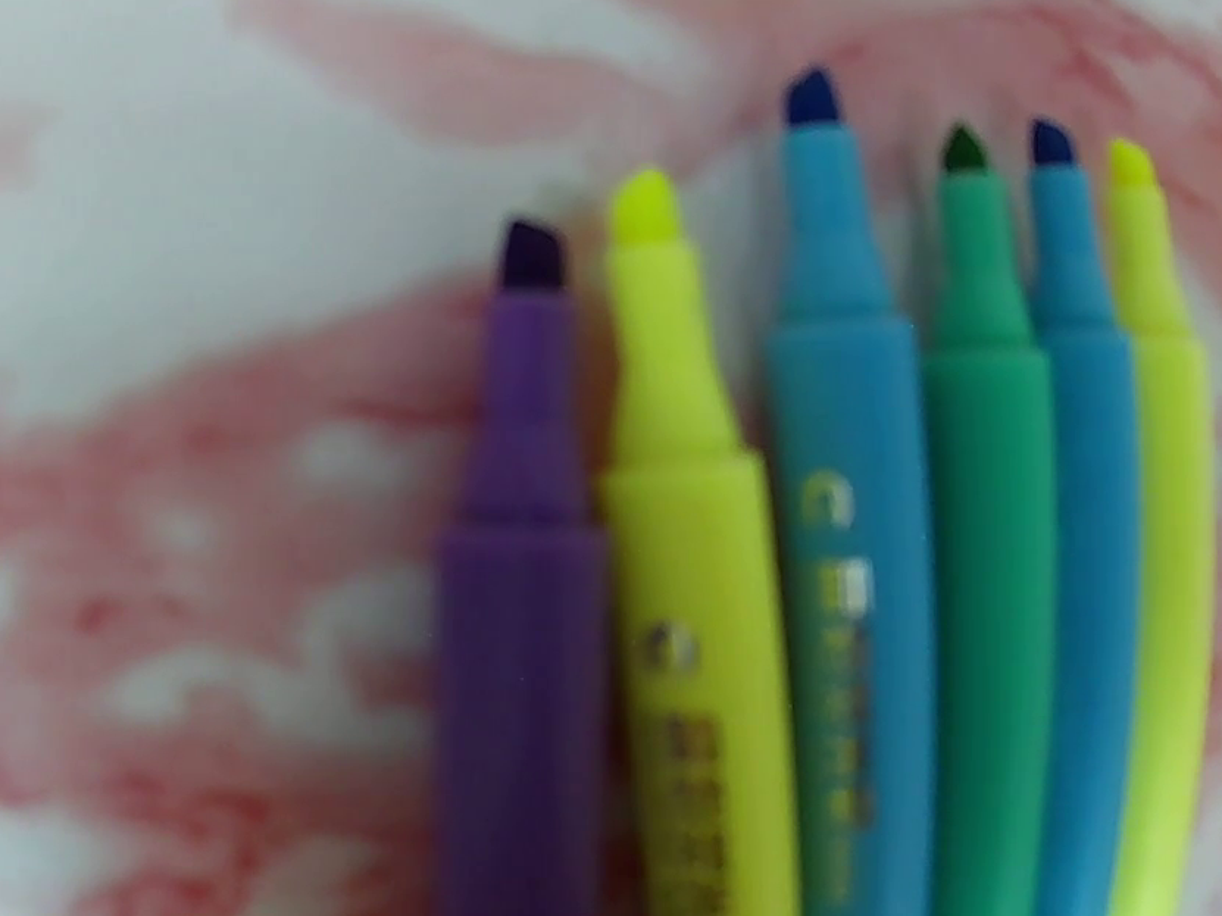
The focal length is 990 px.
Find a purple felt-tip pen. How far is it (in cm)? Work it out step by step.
Position in the image: (524, 640)
Edge pixels: (437, 768), (603, 769)
Apparent size = √((603 - 437)² + (769 - 768)²) = 166 px
Actual size ≈ 1.4 cm
Depth = focal length × actual size / apparent size = 990 × 1.4 / 166 = 8.3 cm
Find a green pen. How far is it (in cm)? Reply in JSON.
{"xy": [988, 372], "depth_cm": 8.9}
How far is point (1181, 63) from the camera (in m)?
0.11
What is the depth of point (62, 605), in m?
0.08
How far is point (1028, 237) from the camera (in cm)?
10.3
